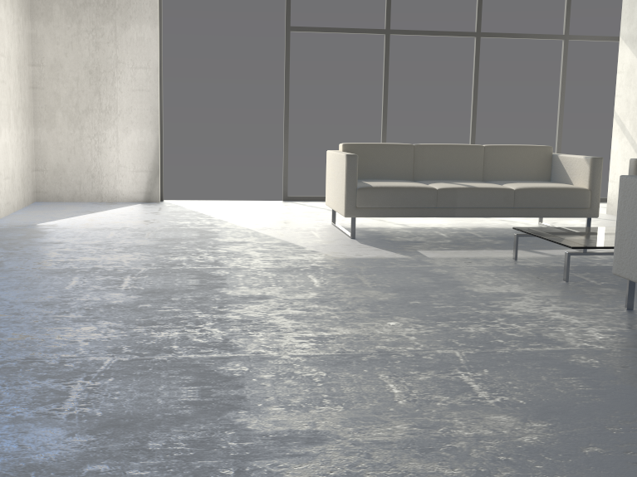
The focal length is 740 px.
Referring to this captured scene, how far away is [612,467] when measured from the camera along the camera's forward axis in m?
1.77

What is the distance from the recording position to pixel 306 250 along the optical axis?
467 centimetres

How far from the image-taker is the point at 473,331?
2.90 metres

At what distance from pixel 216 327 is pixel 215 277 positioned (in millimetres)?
941

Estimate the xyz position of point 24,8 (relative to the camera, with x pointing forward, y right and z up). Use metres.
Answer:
(6.60, -2.69, 2.11)

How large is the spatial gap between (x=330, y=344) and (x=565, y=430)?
3.06 ft

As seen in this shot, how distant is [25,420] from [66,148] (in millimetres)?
5547

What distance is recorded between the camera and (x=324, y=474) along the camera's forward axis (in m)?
1.68

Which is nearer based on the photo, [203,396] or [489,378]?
[203,396]

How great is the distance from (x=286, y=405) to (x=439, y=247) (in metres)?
2.97

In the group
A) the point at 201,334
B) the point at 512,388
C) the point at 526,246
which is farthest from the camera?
the point at 526,246

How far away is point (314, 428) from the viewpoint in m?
1.94

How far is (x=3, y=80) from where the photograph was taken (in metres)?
5.90

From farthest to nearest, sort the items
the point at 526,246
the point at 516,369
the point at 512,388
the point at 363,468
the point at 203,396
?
1. the point at 526,246
2. the point at 516,369
3. the point at 512,388
4. the point at 203,396
5. the point at 363,468

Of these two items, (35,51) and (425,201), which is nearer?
(425,201)

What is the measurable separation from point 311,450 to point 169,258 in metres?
2.65

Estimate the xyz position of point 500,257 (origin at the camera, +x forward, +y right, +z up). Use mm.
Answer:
(4572, 1112, -117)

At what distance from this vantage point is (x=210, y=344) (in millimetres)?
2632

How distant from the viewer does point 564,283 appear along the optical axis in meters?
3.86

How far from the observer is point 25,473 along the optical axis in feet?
5.37

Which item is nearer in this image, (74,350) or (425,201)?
(74,350)

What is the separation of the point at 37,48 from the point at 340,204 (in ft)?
11.7

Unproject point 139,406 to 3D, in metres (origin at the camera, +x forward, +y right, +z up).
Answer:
(2.05, -0.50, -0.47)
